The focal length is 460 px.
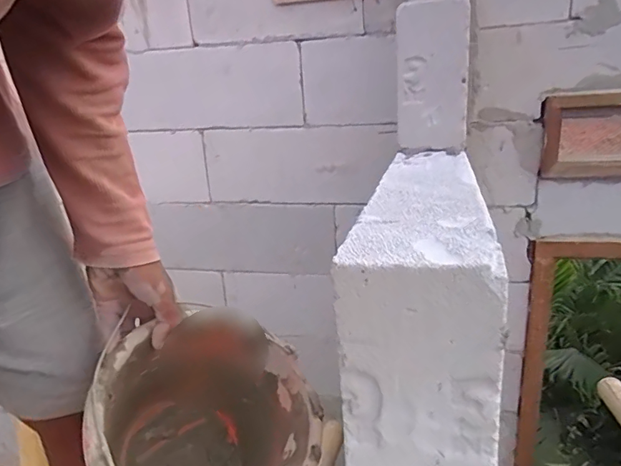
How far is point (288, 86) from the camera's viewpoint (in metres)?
1.16

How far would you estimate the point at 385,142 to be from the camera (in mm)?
1078

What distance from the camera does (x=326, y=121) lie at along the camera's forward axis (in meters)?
1.15

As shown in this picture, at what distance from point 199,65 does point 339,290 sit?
1068mm

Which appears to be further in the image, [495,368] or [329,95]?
[329,95]

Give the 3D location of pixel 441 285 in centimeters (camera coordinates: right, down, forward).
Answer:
(7.2, 2.9, 24.9)

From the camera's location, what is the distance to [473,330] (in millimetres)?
250

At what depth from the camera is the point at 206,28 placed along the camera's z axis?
1166 mm

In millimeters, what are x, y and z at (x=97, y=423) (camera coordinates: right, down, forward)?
(-195, 175, 428)

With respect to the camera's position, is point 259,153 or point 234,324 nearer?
point 234,324

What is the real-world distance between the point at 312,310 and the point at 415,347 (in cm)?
102.9

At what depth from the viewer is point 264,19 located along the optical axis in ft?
3.69

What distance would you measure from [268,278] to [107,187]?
0.88 metres

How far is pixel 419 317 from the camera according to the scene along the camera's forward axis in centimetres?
25.9

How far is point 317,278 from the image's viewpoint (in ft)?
4.16

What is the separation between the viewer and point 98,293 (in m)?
0.49

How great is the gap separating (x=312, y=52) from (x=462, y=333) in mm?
993

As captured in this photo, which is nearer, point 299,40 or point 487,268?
point 487,268

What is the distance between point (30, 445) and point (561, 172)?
1264mm

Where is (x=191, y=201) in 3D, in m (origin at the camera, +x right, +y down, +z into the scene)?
(-0.325, -0.085, 1.292)

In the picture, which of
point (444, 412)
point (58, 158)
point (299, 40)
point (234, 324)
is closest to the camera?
point (444, 412)

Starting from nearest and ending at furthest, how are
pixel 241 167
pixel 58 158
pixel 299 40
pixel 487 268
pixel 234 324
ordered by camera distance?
pixel 487 268
pixel 58 158
pixel 234 324
pixel 299 40
pixel 241 167

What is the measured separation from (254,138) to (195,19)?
310 millimetres
